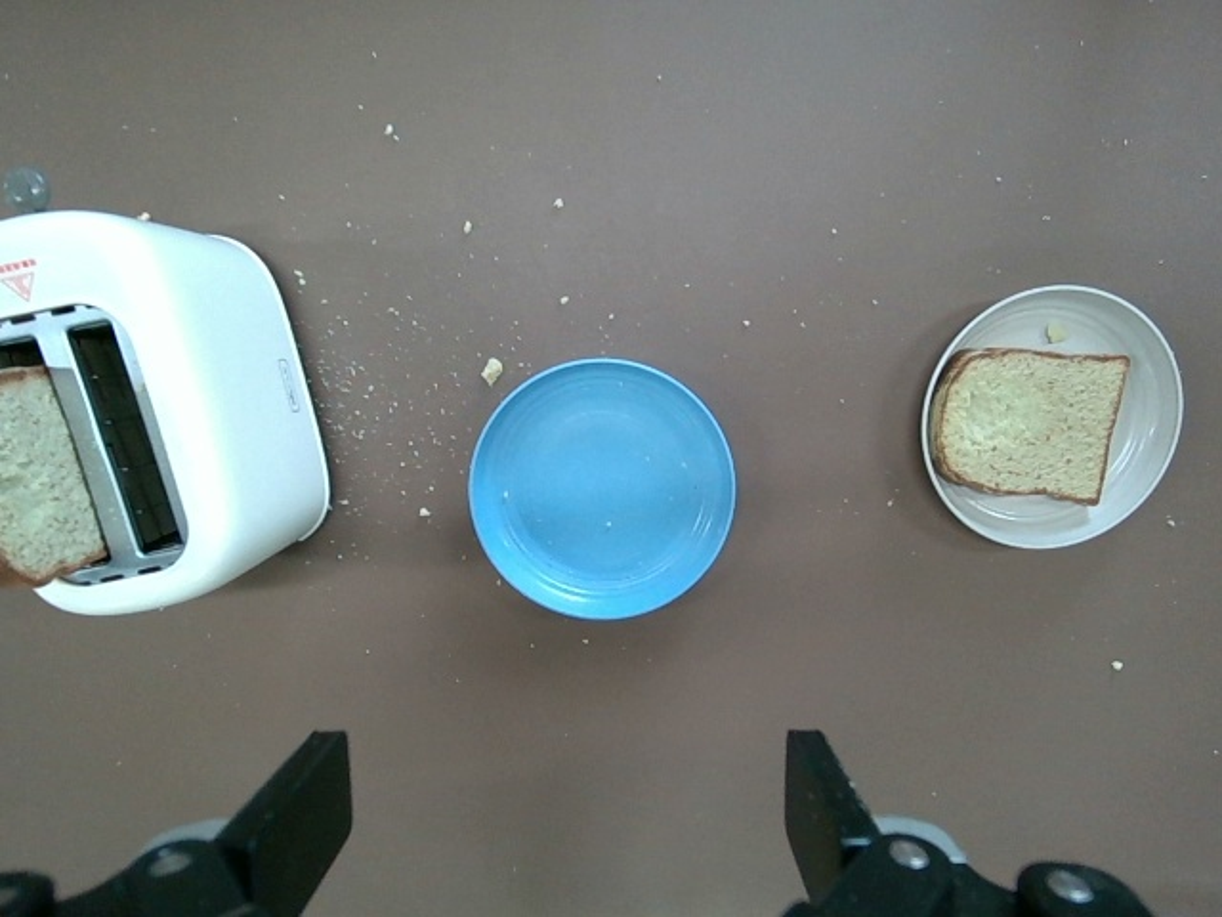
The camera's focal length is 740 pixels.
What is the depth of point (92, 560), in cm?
40.5
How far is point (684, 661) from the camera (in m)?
0.596
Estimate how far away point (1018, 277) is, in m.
0.550
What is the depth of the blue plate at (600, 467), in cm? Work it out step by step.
Real size ≈ 19.6 cm
Edge pixels: (470, 489), (734, 489)
Apparent size = 734 - 470 = 264 px
Distance = focal length · real size / apparent size = 740 · 19.6 / 264 = 54.9 cm
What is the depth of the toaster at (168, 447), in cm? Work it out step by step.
Real size ≈ 20.8 cm
Edge pixels: (132, 221), (193, 596)
Apparent size = √((193 - 132)² + (596 - 221)²) = 380 px
Distance = focal length · real size / apparent size = 740 · 20.8 / 380 = 40.5 cm
